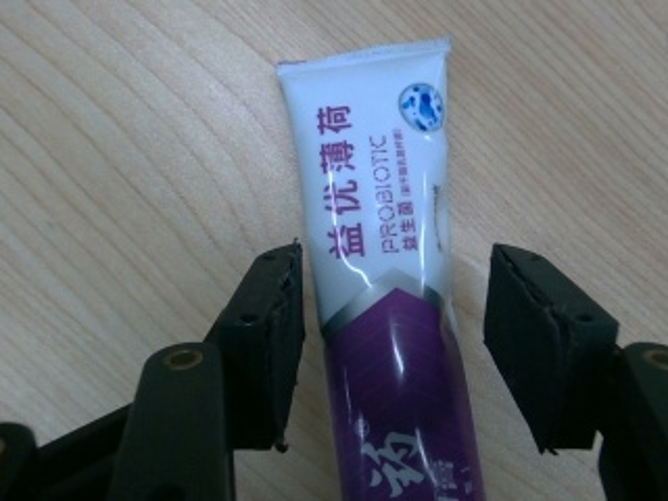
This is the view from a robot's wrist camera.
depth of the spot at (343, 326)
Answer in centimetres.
9.9
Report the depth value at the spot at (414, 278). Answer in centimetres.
9.9
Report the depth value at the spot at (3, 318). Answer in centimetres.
12.2
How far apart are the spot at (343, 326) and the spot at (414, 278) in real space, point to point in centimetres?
1.9
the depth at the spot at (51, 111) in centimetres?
12.8
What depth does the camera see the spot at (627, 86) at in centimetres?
12.5
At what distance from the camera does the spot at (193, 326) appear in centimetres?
12.1
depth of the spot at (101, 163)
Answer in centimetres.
12.6
